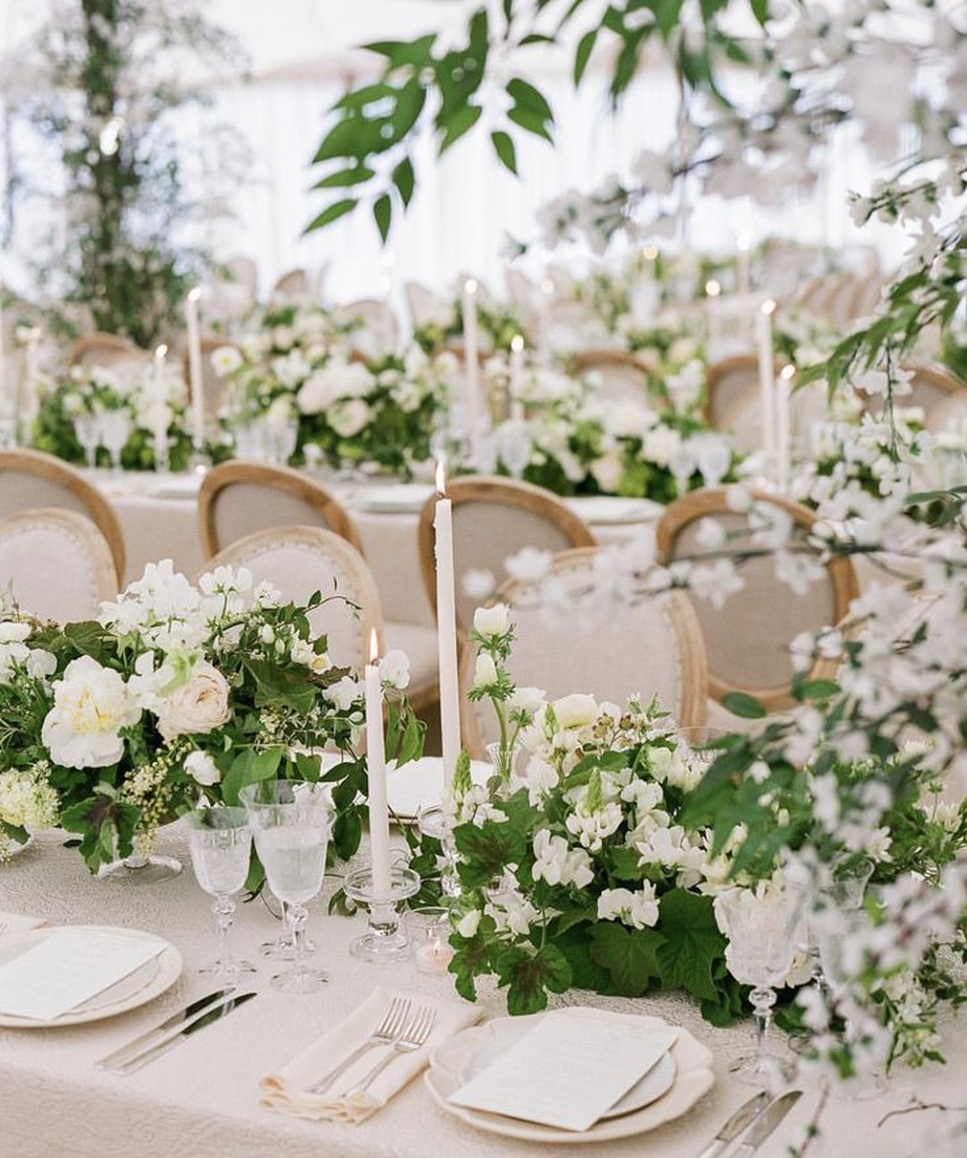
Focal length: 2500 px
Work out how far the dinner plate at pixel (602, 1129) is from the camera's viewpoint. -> 221.6 centimeters
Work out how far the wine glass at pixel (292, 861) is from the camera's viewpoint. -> 249.2 centimeters
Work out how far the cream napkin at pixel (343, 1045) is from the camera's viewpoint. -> 240.0 centimeters
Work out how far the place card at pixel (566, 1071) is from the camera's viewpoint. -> 231.3 centimeters
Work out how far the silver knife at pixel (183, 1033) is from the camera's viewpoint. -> 245.1 centimeters
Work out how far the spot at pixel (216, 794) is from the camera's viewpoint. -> 275.6 centimeters
